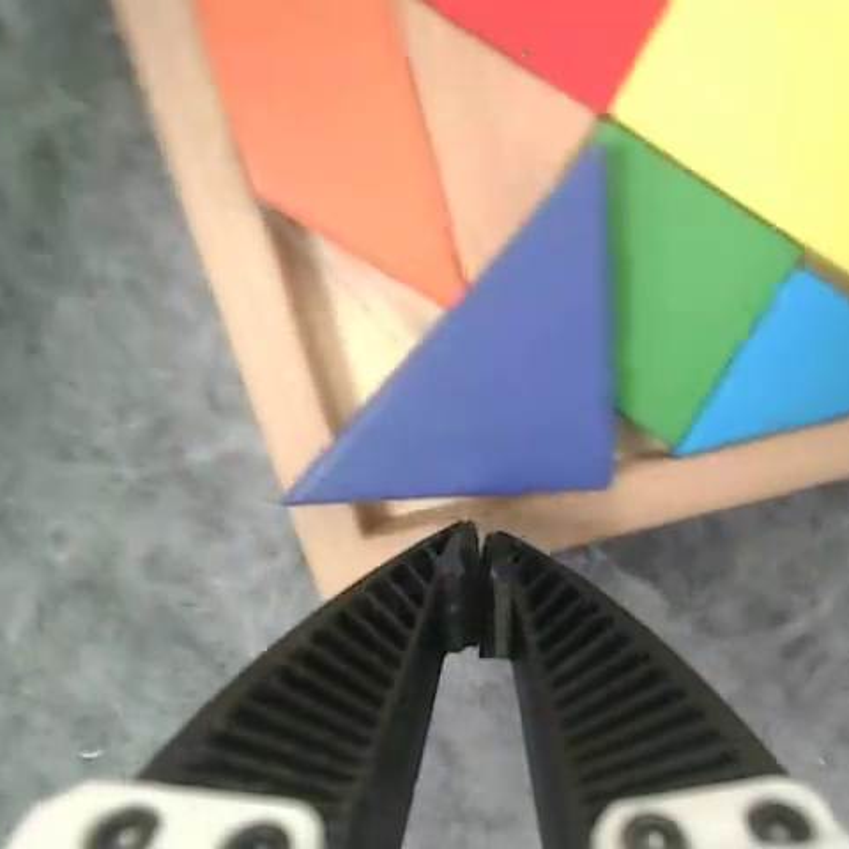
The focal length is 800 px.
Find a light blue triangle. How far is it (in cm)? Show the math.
Position in the image: (823, 361)
Opposite edges: (786, 281), (821, 422)
Apparent size = sqrt((821 - 786)**2 + (422 - 281)**2) = 145 px
Physical size ~ 2.4 cm
Distance = focal length * physical size / apparent size = 800 * 2.4 / 145 = 13.2 cm
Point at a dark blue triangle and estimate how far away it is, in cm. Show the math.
Position in the image: (496, 407)
Opposite edges: (439, 322), (611, 471)
Apparent size = sqrt((611 - 439)**2 + (471 - 322)**2) = 228 px
Physical size ~ 3.6 cm
Distance = focal length * physical size / apparent size = 800 * 3.6 / 228 = 12.6 cm
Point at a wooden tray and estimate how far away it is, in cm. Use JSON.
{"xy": [287, 296], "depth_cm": 12.2}
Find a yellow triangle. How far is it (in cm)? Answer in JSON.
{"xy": [807, 107], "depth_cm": 11.9}
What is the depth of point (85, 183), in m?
0.123
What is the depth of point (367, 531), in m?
0.132
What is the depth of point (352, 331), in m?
0.129
